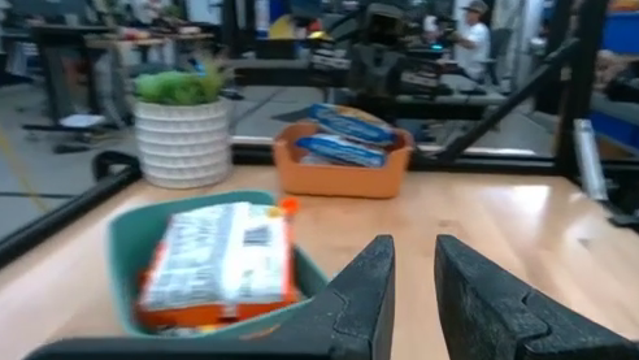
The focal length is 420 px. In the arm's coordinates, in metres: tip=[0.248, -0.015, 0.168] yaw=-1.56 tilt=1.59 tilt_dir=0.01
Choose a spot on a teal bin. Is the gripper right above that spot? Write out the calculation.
Teal bin: at (138, 226)
Spot straight below the gripper: below the picture
Error right in the picture ≈ -0.217 m
Error up in the picture ≈ 0.238 m
Picture right, in the arm's axes = (cos(yaw), sin(yaw)) = (cos(-1.56), sin(-1.56)) = (0.011, -1.000)
Picture up, in the arm's axes = (-sin(yaw), cos(yaw)) = (1.000, 0.011)
Move = error right × picture right + error up × picture up = -0.217 × (0.011, -1.000) + 0.238 × (1.000, 0.011) = (0.236, 0.220) m
Goal = tip + move = (0.248, -0.015) + (0.236, 0.220) = (0.484, 0.205) m
Distance to move = √(0.236² + 0.220²) = 0.323 m
Lined up (within 0.02 m)? 0.323 ≥ 0.02, so no
